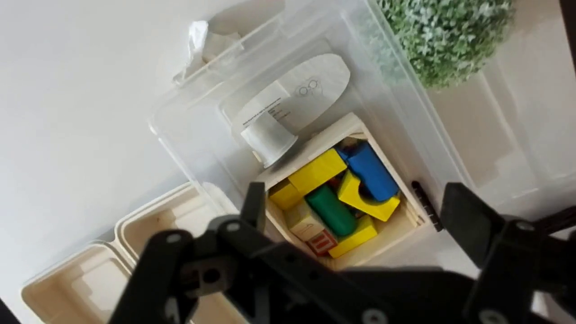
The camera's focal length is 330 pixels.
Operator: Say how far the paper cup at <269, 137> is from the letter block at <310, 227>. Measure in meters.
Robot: Best guess: 0.109 m.
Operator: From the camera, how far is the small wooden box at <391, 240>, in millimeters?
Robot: It's roughly 355 mm from the lens.
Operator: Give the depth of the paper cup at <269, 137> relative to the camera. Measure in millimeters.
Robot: That's 338 mm.
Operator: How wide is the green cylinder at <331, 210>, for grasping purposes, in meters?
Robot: About 0.028 m across.
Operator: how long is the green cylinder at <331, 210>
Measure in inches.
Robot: My estimate is 2.6 in.
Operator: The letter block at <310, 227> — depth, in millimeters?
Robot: Maybe 361 mm.
